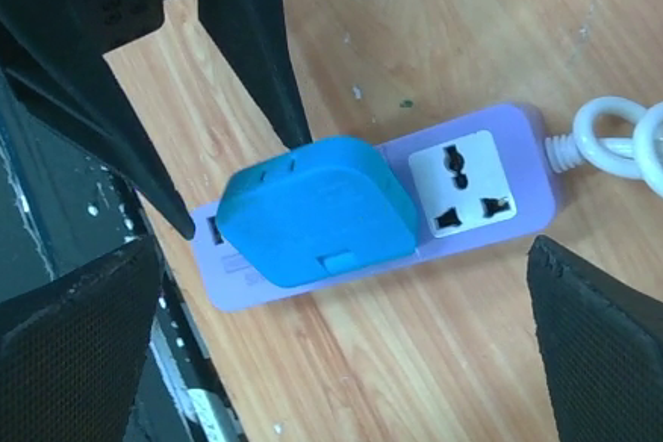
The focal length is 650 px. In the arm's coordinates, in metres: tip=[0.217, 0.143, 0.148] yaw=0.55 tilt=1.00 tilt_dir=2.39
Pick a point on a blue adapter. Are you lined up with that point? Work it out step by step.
Blue adapter: at (315, 217)
Going straight down, the gripper lands at: (459, 236)
Offset right in the picture ≈ -0.044 m
Offset up in the picture ≈ 0.007 m
Picture right, in the arm's axes = (cos(yaw), sin(yaw)) = (cos(0.55), sin(0.55)) = (0.853, 0.523)
Picture up, in the arm's axes = (-sin(yaw), cos(yaw)) = (-0.523, 0.853)
Move = offset right × picture right + offset up × picture up = -0.044 × (0.853, 0.523) + 0.007 × (-0.523, 0.853) = (-0.041, -0.017) m
Goal = tip + move = (0.217, 0.143) + (-0.041, -0.017) = (0.176, 0.126) m
Distance to move = √((-0.041)² + (-0.017)²) = 0.044 m
Lined up (within 0.02 m)? 0.044 ≥ 0.02, so no
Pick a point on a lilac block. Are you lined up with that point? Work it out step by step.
Lilac block: at (239, 289)
Going straight down, the gripper lands at: (459, 236)
Offset right in the picture ≈ -0.101 m
Offset up in the picture ≈ -0.025 m
Picture right, in the arm's axes = (cos(yaw), sin(yaw)) = (cos(0.55), sin(0.55)) = (0.853, 0.523)
Picture up, in the arm's axes = (-sin(yaw), cos(yaw)) = (-0.523, 0.853)
Move = offset right × picture right + offset up × picture up = -0.101 × (0.853, 0.523) + (-0.025) × (-0.523, 0.853) = (-0.073, -0.074) m
Goal = tip + move = (0.217, 0.143) + (-0.073, -0.074) = (0.144, 0.069) m
Distance to move = √((-0.073)² + (-0.074)²) = 0.104 m
Lined up (within 0.02 m)? 0.104 ≥ 0.02, so no
